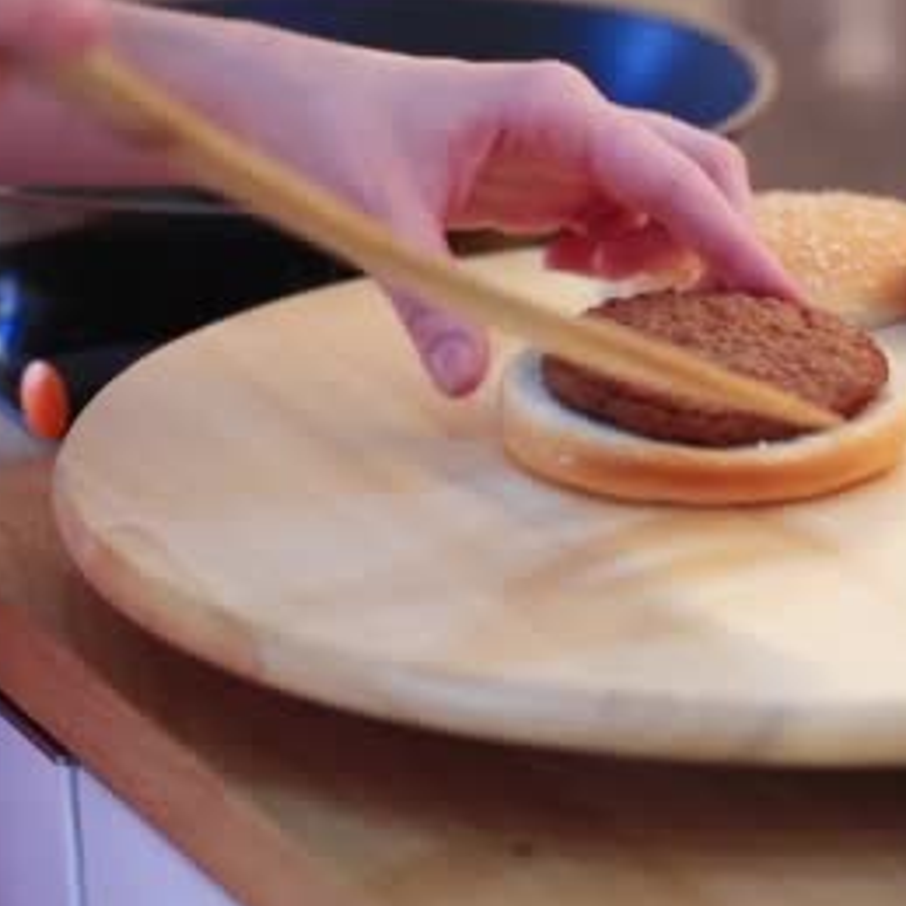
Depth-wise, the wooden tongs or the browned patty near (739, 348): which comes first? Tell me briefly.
That's the wooden tongs.

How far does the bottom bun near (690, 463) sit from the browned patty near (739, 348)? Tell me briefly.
The distance is about 0.05 m.

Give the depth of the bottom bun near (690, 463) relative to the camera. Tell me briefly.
The bottom bun near (690, 463) sits about 1.30 m away.

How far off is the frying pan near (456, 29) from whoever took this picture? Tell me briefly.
It's 1.79 m away.

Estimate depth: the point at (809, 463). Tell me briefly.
The depth is 1.30 m.

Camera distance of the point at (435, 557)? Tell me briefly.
Approximately 1.28 m.

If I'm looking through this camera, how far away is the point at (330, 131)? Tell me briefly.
1.31 m from the camera.

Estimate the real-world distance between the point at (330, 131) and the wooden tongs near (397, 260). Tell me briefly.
The distance is about 0.16 m.

